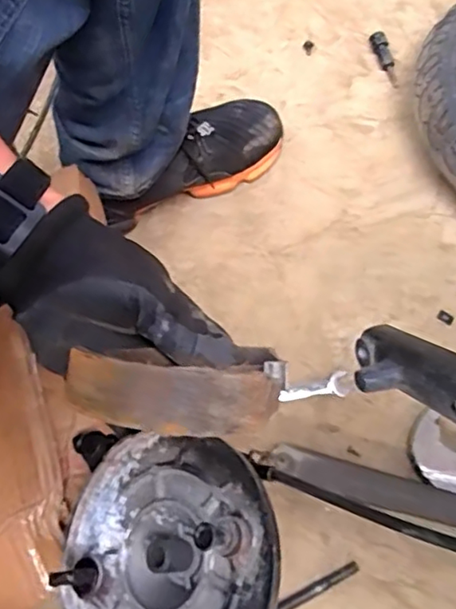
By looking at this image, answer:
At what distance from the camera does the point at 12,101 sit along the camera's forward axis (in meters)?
0.35

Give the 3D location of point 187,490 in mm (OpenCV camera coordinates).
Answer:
(-20, 97, 328)

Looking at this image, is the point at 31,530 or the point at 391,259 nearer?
the point at 31,530

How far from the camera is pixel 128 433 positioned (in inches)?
13.98

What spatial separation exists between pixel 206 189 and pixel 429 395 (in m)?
0.41

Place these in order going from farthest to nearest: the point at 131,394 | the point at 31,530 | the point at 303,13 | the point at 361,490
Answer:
the point at 303,13 → the point at 361,490 → the point at 31,530 → the point at 131,394

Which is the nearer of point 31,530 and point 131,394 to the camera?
point 131,394

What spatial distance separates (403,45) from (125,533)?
0.69m

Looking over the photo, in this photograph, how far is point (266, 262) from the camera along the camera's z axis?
66.8 cm

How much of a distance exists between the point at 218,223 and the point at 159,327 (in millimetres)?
391

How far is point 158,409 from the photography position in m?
0.24

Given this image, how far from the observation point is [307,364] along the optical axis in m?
0.63

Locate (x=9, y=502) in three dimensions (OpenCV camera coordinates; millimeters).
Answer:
(-134, 119, 385)

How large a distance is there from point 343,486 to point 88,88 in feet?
1.38

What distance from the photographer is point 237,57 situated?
2.465ft

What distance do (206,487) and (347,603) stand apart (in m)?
0.32

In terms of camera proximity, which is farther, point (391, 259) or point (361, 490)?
point (391, 259)

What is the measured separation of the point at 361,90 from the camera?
2.386 feet

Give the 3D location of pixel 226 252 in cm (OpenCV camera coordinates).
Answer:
(-0.1, -6.4, 67.3)

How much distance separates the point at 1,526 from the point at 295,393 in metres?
0.32

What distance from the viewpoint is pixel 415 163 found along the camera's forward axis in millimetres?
694

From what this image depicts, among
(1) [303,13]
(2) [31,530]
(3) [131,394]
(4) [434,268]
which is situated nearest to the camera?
(3) [131,394]

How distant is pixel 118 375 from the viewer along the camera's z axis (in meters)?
0.24
